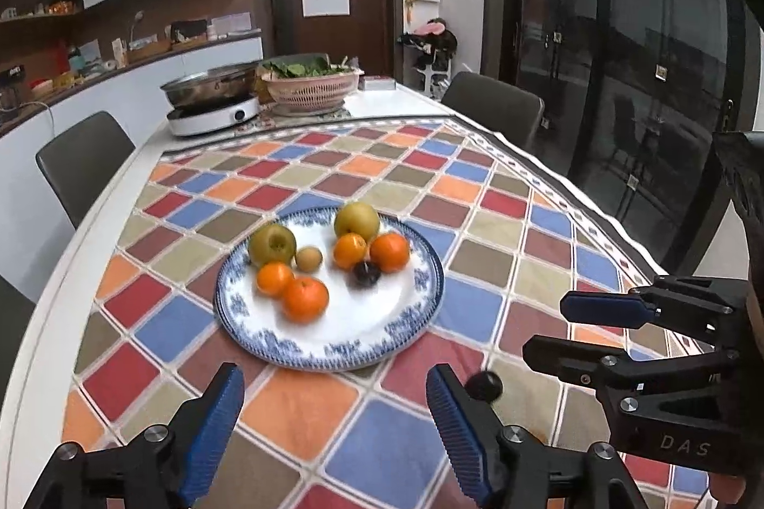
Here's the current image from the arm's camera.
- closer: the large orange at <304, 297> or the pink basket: the large orange
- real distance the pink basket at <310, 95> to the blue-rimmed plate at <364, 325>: 25 inches
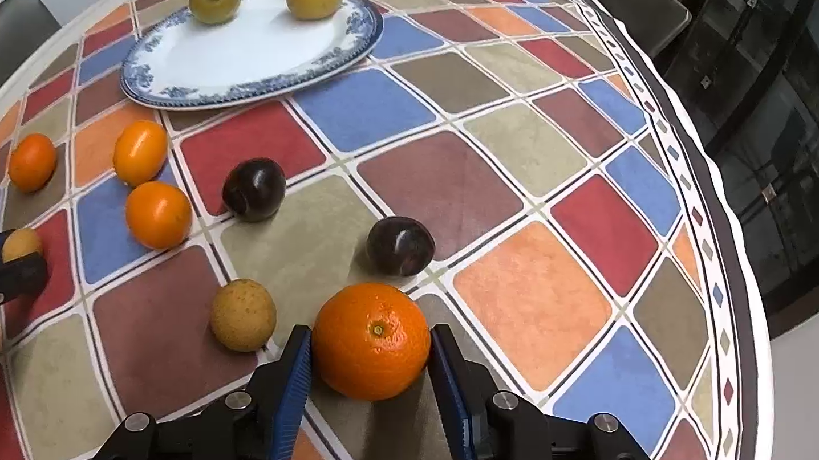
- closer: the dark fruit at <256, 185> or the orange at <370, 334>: the orange
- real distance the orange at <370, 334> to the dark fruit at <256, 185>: 3 inches
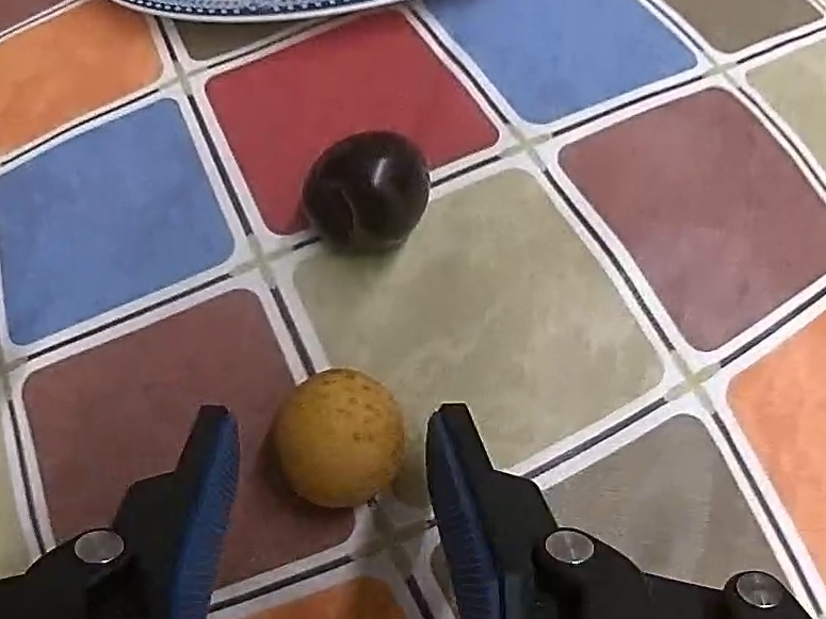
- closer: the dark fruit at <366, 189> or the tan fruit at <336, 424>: the tan fruit
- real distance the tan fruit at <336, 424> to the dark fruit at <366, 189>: 2 inches
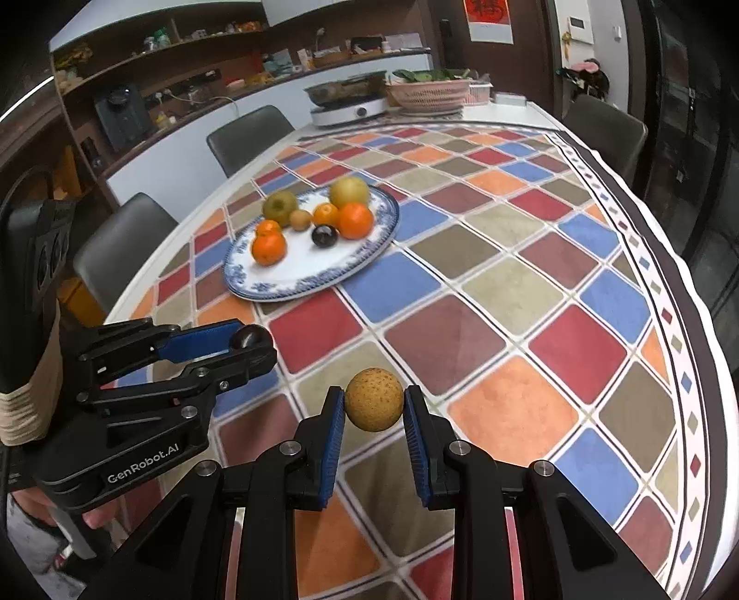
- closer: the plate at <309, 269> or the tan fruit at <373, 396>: the tan fruit
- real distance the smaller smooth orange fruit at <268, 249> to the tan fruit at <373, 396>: 9 inches
